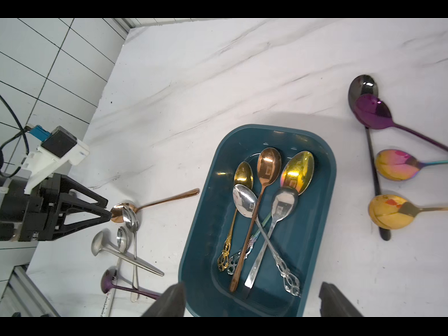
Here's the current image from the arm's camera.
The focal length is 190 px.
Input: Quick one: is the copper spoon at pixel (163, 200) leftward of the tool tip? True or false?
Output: True.
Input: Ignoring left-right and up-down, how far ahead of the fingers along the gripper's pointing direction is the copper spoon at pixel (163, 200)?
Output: 26.7 cm.
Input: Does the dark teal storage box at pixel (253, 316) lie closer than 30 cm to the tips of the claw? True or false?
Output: True.
